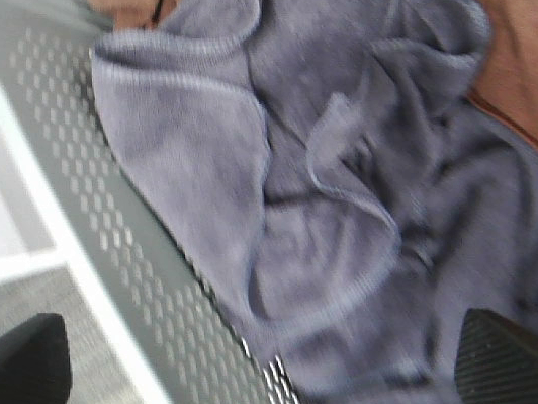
which way does the brown cloth near [533, 80] need to move to get to the dark grey-blue terry towel near [299, 134]? left or right?
Left.
Avoiding the brown cloth near [533, 80]: gripper up or down in frame?
Down.
